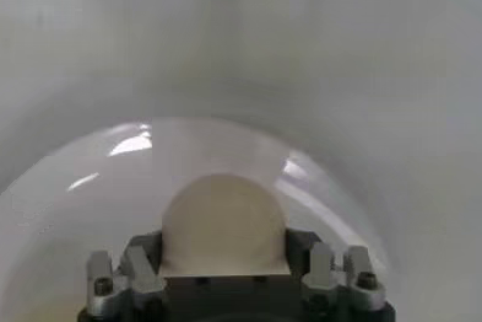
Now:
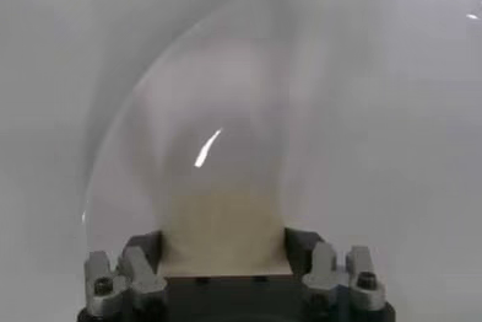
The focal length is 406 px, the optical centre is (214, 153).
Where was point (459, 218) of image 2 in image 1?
hidden
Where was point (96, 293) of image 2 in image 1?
on the gripper
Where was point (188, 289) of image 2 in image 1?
on the gripper
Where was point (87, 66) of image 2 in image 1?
out of view
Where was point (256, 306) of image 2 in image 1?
on the gripper
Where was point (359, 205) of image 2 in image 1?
hidden
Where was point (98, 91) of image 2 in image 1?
out of view
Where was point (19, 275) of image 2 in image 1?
out of view
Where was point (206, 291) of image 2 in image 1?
on the gripper
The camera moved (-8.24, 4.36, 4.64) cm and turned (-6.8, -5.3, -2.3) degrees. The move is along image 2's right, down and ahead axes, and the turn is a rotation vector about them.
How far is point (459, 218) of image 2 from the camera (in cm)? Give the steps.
Match in image 1: hidden, so can't triangulate
Estimated depth ~ 24.8 cm
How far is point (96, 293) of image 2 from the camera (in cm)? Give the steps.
Match in image 1: it moves with the camera, so can't triangulate
Estimated depth ~ 14.1 cm
